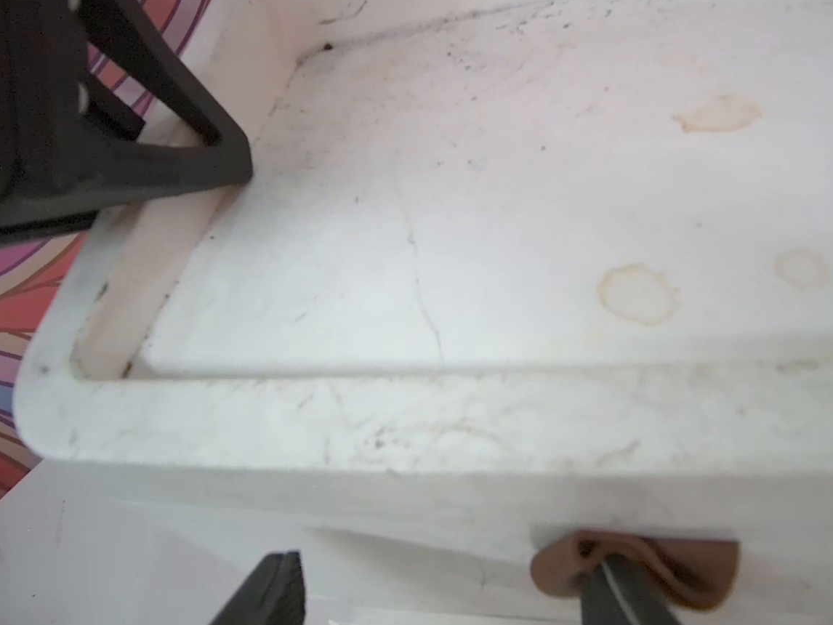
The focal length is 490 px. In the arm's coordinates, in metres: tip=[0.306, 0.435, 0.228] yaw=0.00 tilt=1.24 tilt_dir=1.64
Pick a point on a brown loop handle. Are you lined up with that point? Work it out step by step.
Brown loop handle: at (683, 575)
Spot straight below the gripper: (458, 582)
Gap right in the image ~ 0.041 m
Gap up in the image ~ -0.002 m
Image right, in the arm's axes = (cos(yaw), sin(yaw)) = (cos(0.00), sin(0.00)) = (1.000, 0.000)
Image up, in the arm's axes = (-sin(yaw), cos(yaw)) = (0.000, 1.000)
Move = gap right * image right + gap up * image up = 0.041 * (1.000, 0.000) + (-0.002) * (0.000, 1.000) = (0.041, -0.002) m
Goal = tip + move = (0.306, 0.435) + (0.041, -0.002) = (0.347, 0.433) m
Length of the move = sqrt(0.041**2 + (-0.002)**2) = 0.041 m
Lined up (within 0.02 m)? 0.041 >= 0.02, so no
